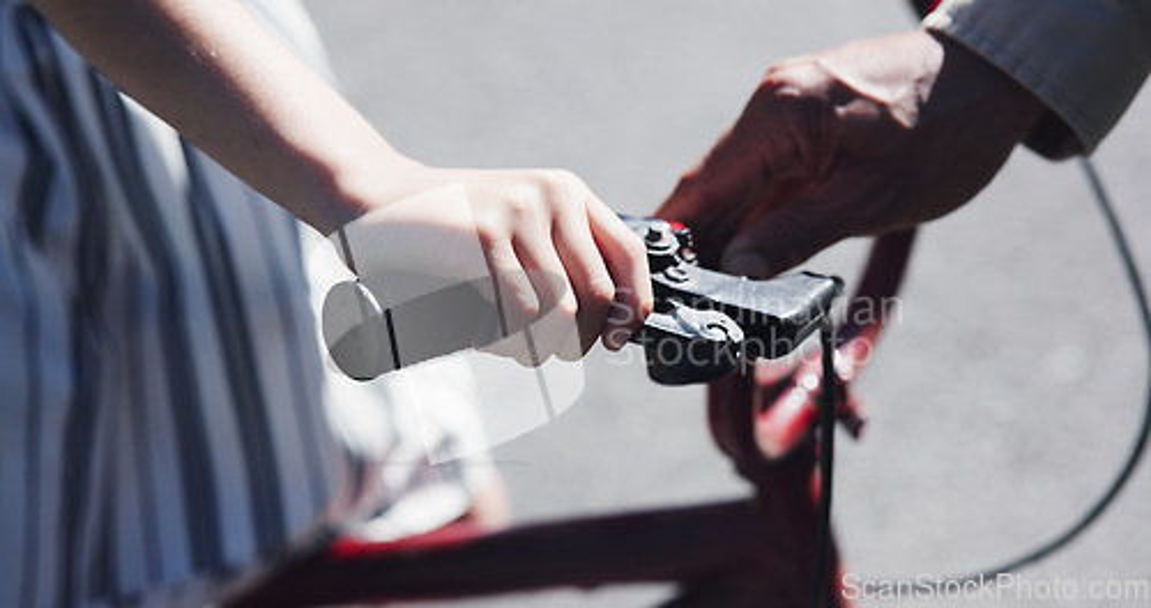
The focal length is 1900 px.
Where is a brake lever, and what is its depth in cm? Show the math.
Position in the image: (719, 312)
Edges: (654, 302), (825, 321)
Size in the image = √((825 − 654)² + (321 − 302)²) = 172 px
True size ≈ 6.5 cm
Distance from the camera = focal length × true size ÷ size in the image = 1900 × 6.5 ÷ 172 = 71.8 cm
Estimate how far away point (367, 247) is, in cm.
70.8
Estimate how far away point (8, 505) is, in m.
0.962
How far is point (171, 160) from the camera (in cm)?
103.5
